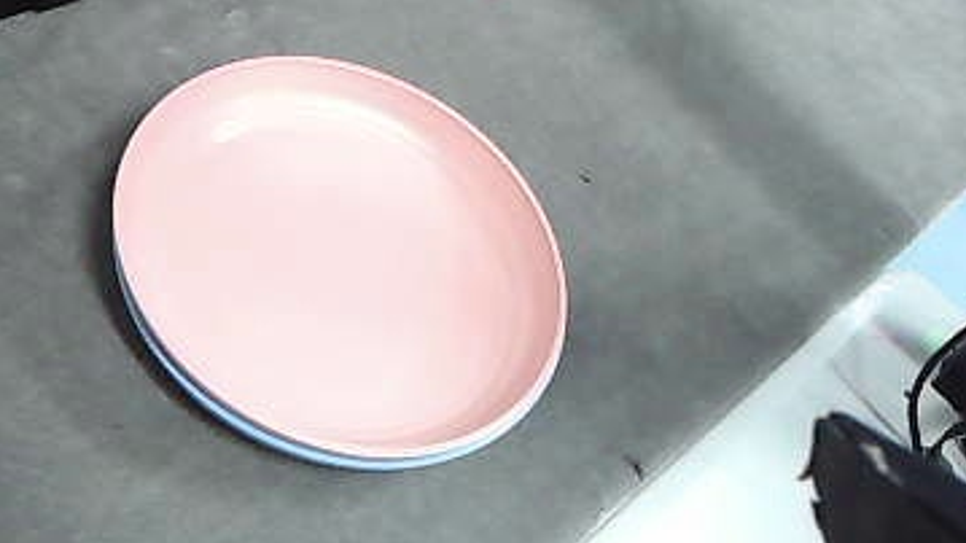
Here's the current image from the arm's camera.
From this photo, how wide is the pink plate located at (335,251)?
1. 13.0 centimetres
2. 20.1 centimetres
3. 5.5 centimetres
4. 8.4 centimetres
2
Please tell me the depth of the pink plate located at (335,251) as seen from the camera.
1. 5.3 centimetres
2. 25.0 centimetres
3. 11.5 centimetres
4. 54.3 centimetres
4
